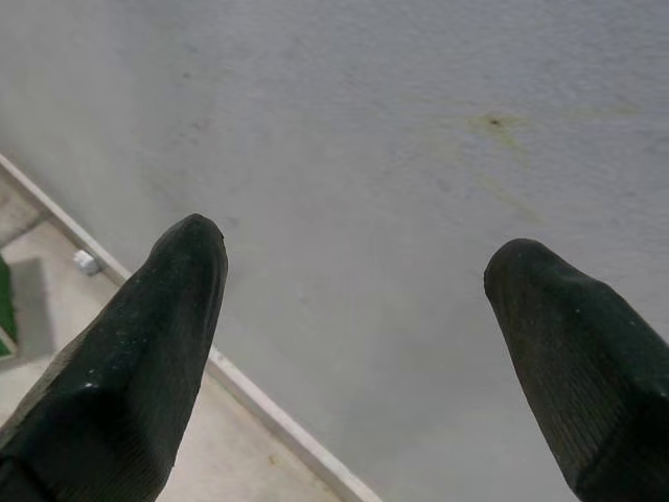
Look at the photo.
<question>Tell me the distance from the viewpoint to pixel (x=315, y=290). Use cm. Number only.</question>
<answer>35.5</answer>
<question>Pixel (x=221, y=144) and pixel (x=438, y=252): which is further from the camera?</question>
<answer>pixel (x=221, y=144)</answer>
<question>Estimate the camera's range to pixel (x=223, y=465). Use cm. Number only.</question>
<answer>68.2</answer>
